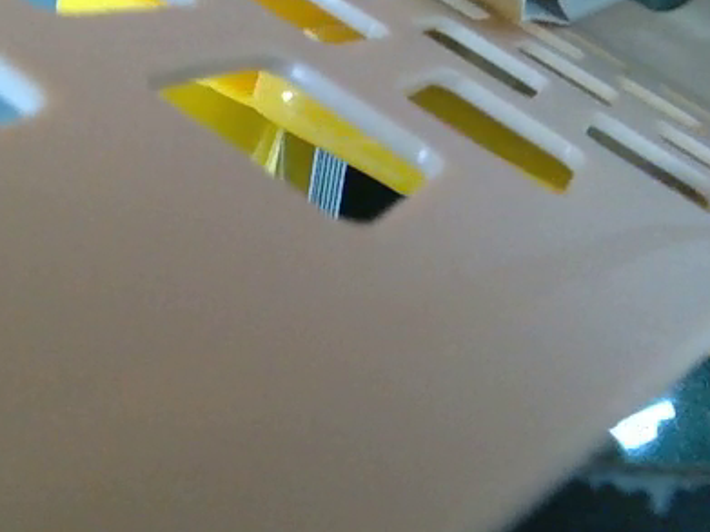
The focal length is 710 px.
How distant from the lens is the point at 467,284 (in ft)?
0.138

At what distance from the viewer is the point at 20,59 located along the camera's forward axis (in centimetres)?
4.0

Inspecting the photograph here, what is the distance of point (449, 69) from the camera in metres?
0.066

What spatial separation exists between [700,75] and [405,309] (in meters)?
0.129

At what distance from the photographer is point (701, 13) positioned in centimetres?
13.9

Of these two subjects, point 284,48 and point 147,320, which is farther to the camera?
point 284,48

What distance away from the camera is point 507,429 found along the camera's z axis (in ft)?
0.118

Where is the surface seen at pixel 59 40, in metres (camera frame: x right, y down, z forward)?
(-0.019, -0.014, 0.043)

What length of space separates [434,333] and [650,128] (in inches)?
2.52

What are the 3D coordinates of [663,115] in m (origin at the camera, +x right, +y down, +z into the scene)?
(0.045, -0.022, 0.104)

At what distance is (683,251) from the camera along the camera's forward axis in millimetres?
57

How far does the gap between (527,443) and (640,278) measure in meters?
0.020

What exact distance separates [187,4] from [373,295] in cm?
3.1

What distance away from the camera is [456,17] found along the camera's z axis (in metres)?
0.084

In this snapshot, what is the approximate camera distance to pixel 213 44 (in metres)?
0.051

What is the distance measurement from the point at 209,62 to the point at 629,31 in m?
0.120

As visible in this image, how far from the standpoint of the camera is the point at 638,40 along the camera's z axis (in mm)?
144

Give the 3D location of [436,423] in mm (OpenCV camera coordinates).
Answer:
(4, 7, 35)
